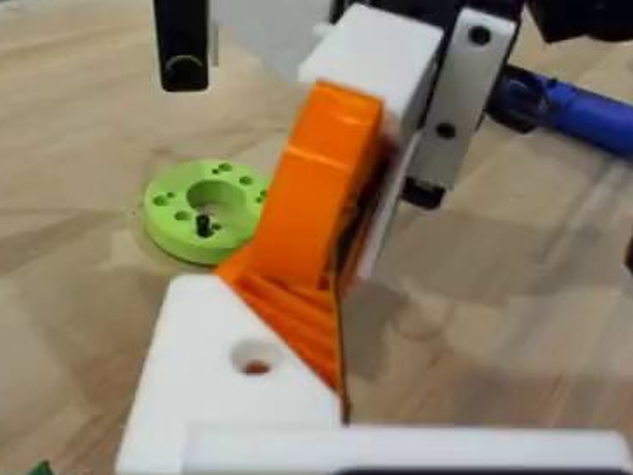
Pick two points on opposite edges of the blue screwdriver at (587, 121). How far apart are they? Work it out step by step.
Actual span ~ 4.5 cm
Opposite edges: (582, 139), (597, 93)
Apparent span = sqrt((597 - 582)**2 + (139 - 93)**2) = 48 px
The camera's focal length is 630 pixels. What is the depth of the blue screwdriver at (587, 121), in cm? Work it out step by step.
Depth = focal length * actual span / apparent span = 630 * 4.5 / 48 = 59.1 cm
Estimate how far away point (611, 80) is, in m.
0.76
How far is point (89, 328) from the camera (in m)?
0.33
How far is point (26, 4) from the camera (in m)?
0.61
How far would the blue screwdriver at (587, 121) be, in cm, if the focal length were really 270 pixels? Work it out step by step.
Depth = focal length * actual span / apparent span = 270 * 4.5 / 48 = 25.3 cm
